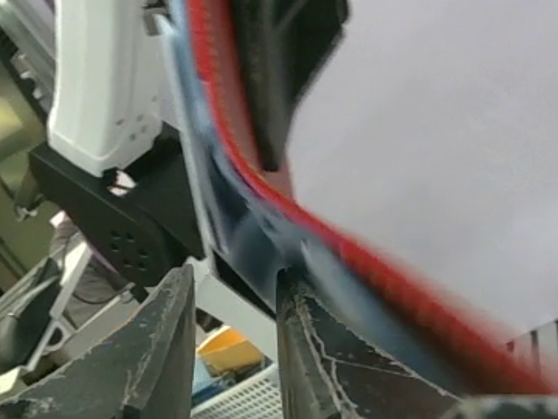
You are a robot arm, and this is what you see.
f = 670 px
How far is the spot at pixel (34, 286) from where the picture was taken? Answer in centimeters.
70.6 centimeters

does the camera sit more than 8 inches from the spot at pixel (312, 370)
No

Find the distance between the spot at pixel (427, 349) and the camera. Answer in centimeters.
11.8 centimeters

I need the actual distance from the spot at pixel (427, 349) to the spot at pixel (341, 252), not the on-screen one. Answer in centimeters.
2.2 centimeters

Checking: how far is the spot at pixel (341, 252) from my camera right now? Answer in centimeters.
12.3 centimeters

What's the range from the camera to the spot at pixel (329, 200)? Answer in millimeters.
763 millimeters

